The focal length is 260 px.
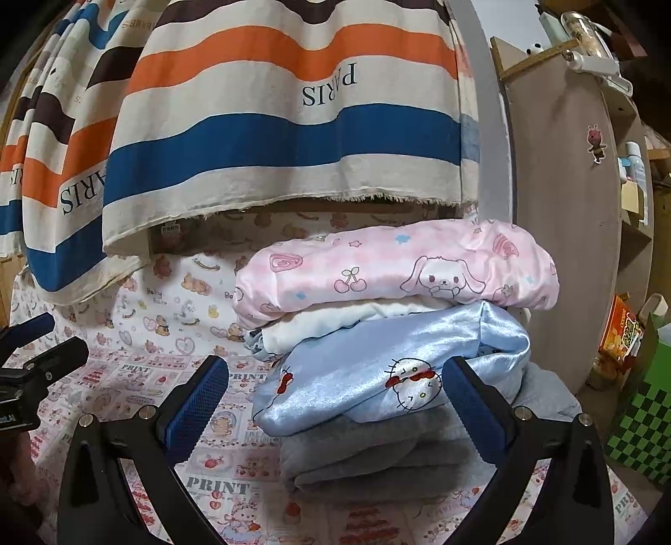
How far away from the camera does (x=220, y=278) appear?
32.5 centimetres

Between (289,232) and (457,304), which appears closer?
(457,304)

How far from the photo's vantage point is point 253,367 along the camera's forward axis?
1.032 ft

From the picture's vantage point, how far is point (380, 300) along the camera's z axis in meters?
0.18

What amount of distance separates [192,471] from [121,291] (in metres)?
0.31

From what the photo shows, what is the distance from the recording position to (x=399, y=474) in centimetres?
14.1

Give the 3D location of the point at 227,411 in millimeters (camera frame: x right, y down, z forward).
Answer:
(-114, 136, 227)

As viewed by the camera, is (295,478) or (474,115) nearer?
(295,478)

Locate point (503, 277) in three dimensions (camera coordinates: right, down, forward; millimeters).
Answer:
(117, -3, 152)

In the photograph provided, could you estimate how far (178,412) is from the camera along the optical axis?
0.205 feet

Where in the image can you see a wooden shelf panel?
(565, 209)

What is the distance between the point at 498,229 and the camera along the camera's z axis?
0.18 metres

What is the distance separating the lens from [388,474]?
0.14 metres

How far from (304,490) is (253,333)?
13.7cm

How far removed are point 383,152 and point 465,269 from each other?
17.4 cm

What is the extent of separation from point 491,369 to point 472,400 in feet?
0.25

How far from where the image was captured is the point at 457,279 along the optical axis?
15.8 centimetres

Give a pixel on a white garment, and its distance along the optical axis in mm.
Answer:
(335, 323), 184 mm

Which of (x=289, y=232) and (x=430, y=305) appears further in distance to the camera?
(x=289, y=232)
